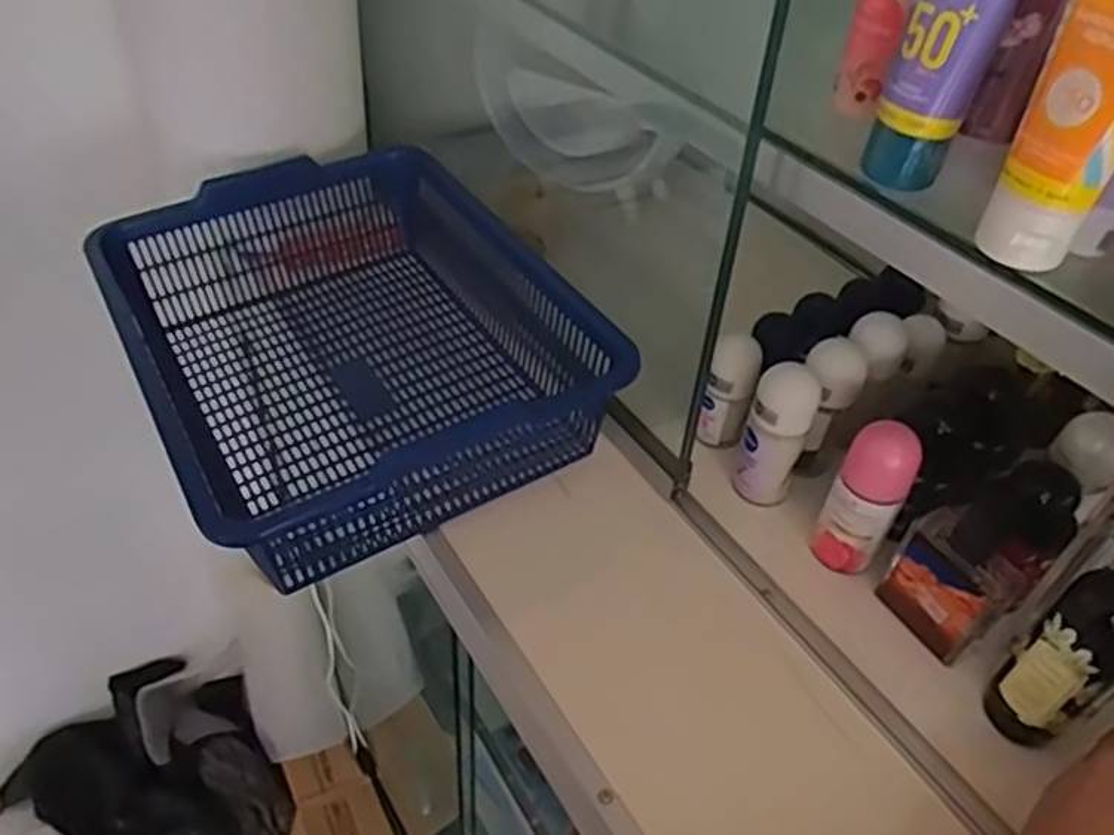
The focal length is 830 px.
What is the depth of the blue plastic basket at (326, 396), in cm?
59.3
